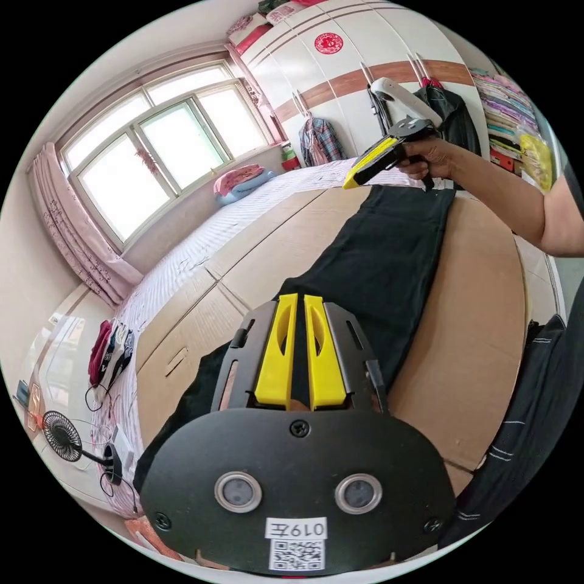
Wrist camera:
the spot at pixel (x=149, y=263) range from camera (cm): 233.9
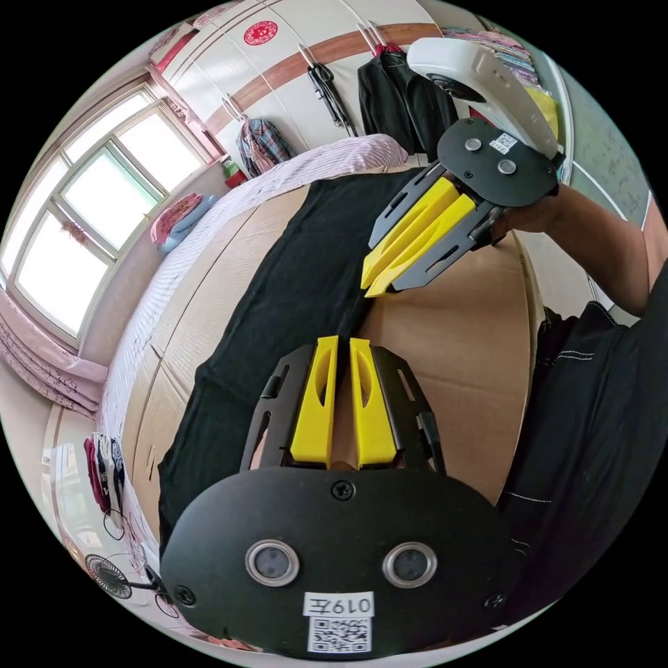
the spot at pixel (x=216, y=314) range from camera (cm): 52.1
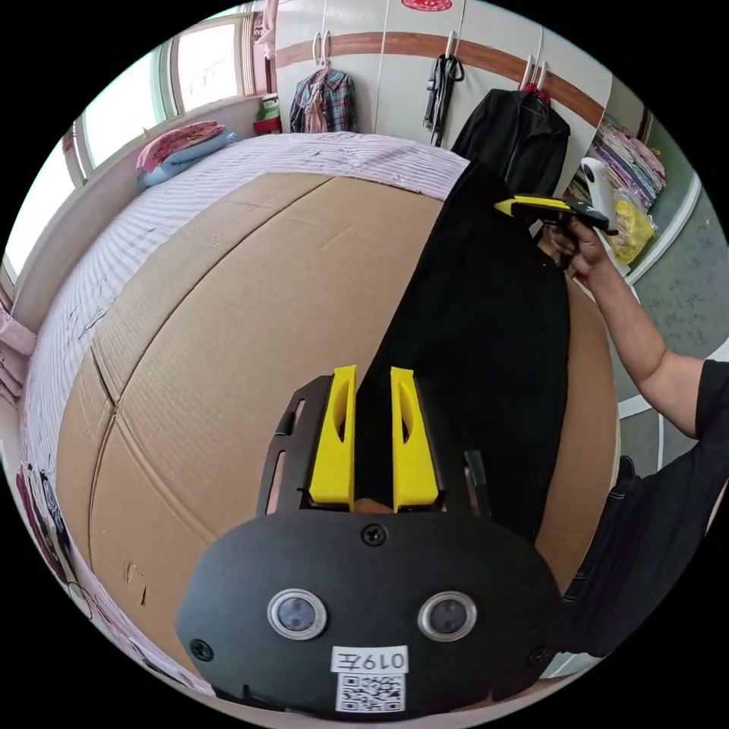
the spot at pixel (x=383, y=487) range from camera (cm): 23.8
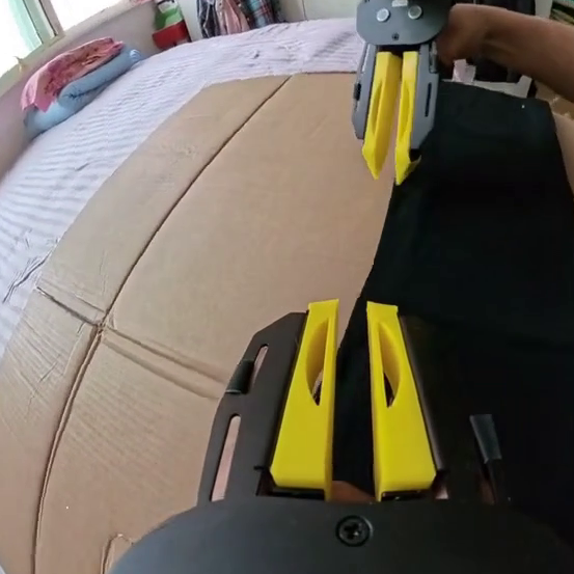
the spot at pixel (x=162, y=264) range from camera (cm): 49.0
